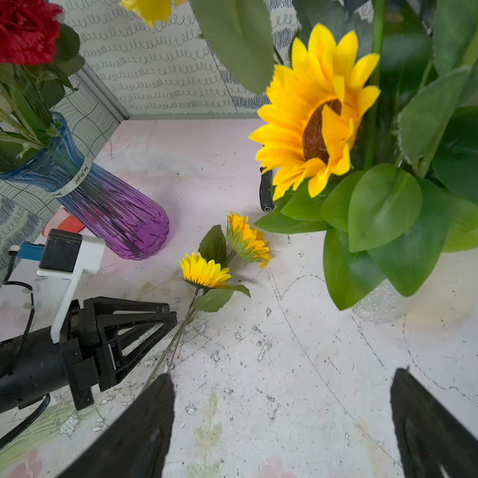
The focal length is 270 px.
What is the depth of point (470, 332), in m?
0.293
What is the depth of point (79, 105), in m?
0.689
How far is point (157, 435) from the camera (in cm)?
8.3
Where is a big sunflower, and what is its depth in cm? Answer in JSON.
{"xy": [331, 77], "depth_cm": 12.6}
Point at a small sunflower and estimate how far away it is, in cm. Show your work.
Location: (246, 241)
Edges: (227, 220), (267, 261)
Span in pixels = √((267 − 227)² + (261 − 220)²) = 57 px
Real span ≈ 8.0 cm
Depth = focal length × real span / span in pixels = 270 × 8.0 / 57 = 37.9 cm
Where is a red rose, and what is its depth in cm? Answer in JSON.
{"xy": [7, 30], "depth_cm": 19.3}
